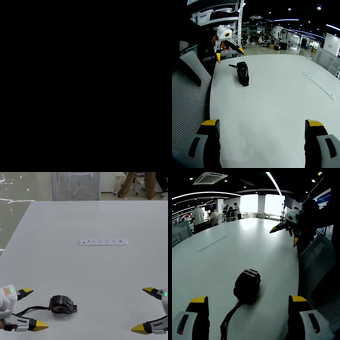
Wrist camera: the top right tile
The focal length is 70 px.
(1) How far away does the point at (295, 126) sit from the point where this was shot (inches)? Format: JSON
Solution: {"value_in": 7.2}
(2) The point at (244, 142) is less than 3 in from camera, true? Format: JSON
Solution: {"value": false}
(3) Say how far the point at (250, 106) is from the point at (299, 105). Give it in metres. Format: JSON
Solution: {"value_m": 0.189}
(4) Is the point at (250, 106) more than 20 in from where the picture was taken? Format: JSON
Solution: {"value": false}
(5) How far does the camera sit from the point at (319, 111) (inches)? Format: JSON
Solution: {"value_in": 8.4}
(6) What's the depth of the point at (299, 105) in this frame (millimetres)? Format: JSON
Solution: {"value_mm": 249}
